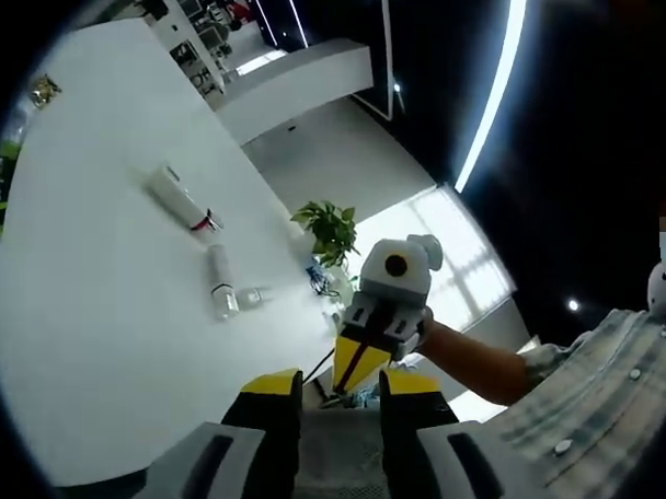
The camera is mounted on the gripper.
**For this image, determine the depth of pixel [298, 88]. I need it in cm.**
228.6 centimeters

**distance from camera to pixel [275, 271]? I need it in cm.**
66.3 centimeters

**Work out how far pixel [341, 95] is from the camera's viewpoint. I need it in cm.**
259.8 centimeters

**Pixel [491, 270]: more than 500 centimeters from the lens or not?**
nope

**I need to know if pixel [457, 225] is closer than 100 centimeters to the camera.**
nope

